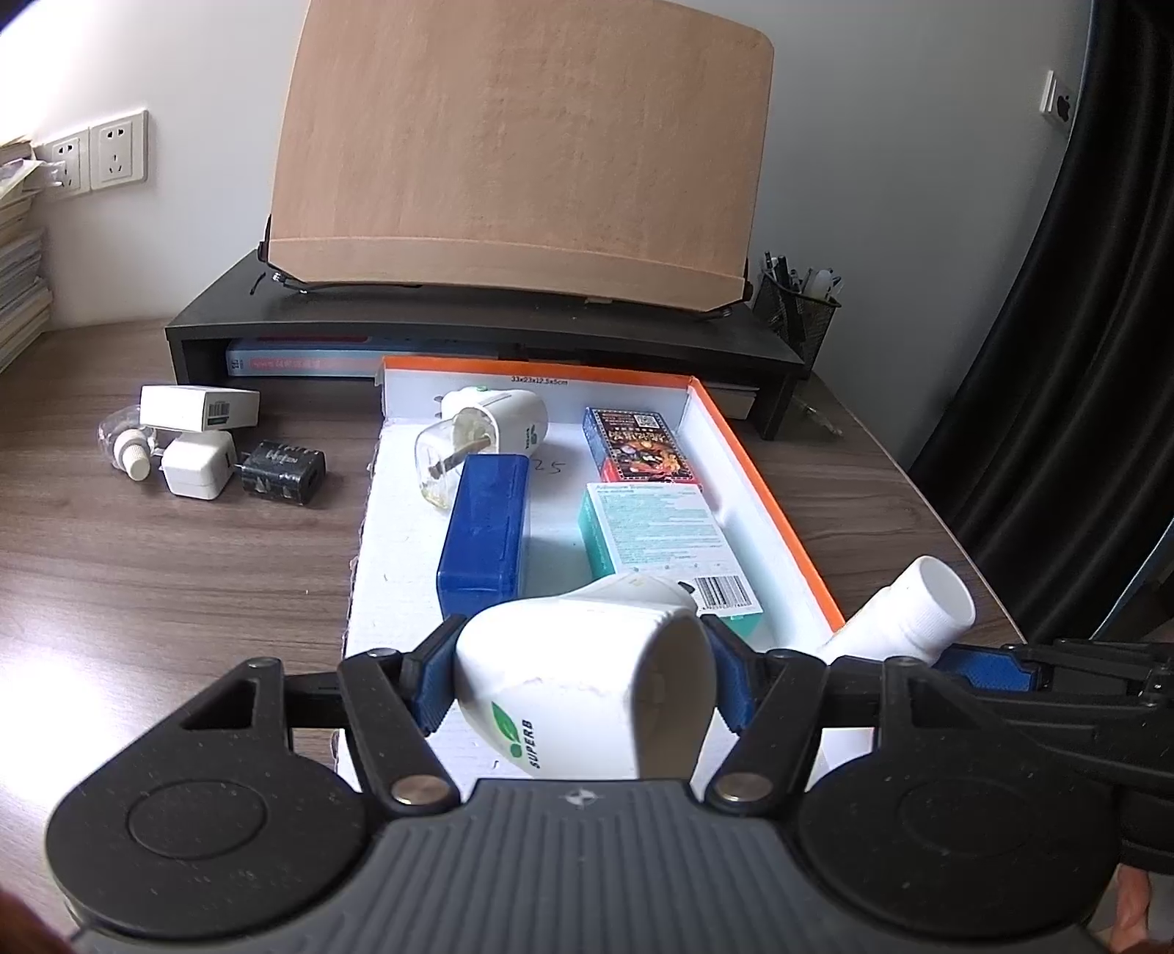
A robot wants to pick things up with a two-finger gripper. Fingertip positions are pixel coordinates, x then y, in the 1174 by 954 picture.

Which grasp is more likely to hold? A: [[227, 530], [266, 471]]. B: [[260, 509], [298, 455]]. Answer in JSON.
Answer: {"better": "B", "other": "finger_hits_object"}

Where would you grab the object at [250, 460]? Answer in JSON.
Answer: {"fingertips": [[255, 507], [327, 458]]}

